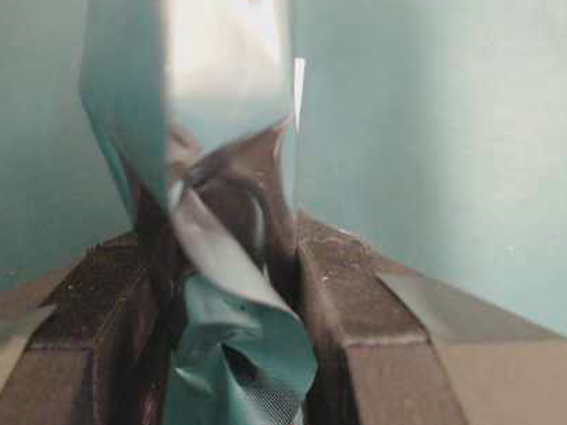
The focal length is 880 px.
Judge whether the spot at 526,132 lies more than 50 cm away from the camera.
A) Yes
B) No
B) No
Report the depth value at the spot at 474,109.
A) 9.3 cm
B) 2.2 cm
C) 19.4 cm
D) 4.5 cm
C) 19.4 cm
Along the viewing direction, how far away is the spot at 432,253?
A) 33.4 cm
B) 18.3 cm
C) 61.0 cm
B) 18.3 cm
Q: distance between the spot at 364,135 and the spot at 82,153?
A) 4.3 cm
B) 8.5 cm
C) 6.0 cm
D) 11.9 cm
C) 6.0 cm
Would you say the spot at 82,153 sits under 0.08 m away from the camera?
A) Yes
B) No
B) No
